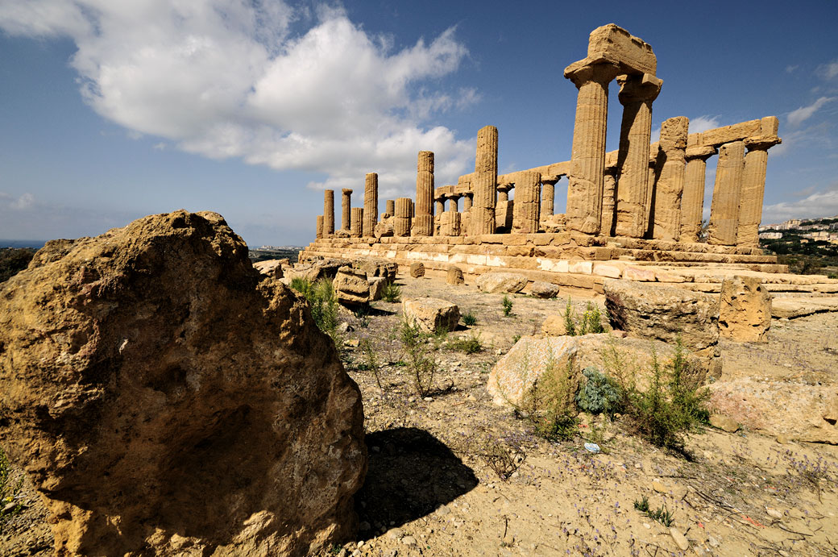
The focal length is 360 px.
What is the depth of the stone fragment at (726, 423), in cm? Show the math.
Edge pixels: (709, 416), (739, 428)
Real size ≈ 23.2 cm
Size in the image = √((739 − 709)² + (428 − 416)²) = 32 px
Depth = focal length × real size ÷ size in the image = 360 × 23.2 ÷ 32 = 261.0 cm
